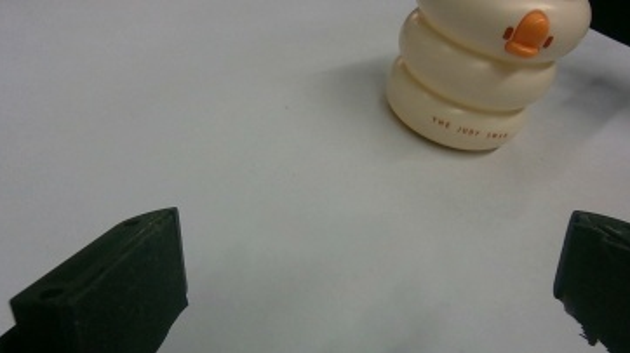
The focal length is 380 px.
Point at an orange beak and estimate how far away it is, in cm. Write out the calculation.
Position in the image: (528, 33)
Edge pixels: (516, 26), (543, 43)
Apparent size = √((543 - 516)² + (43 - 26)²) = 32 px
Physical size ≈ 1.7 cm
Depth = focal length · physical size / apparent size = 380 · 1.7 / 32 = 20.2 cm
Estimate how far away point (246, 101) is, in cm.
25.2
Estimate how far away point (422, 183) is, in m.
0.232
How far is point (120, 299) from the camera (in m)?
0.065
